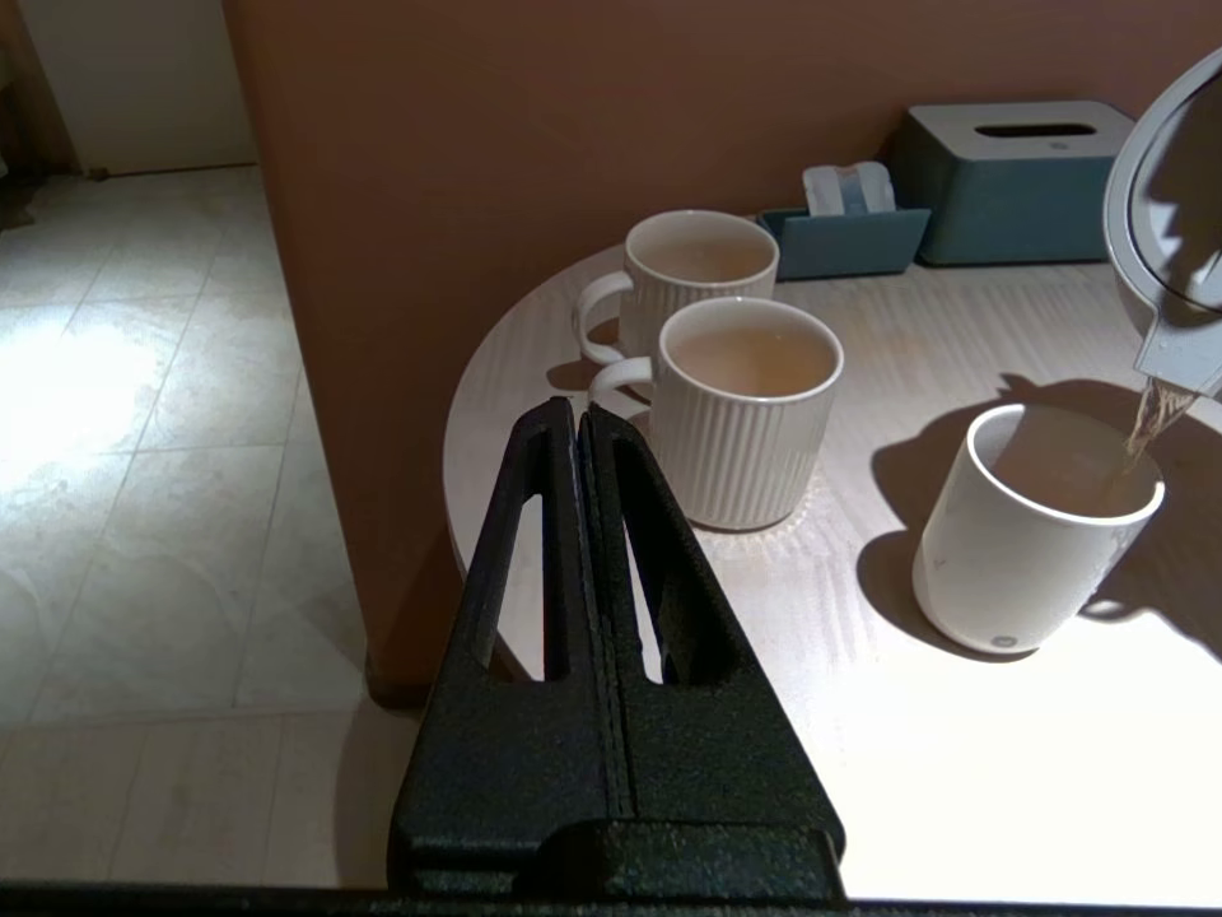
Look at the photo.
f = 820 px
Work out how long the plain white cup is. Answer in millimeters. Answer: 119
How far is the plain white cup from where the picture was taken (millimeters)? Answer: 332
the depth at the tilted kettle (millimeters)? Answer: 322
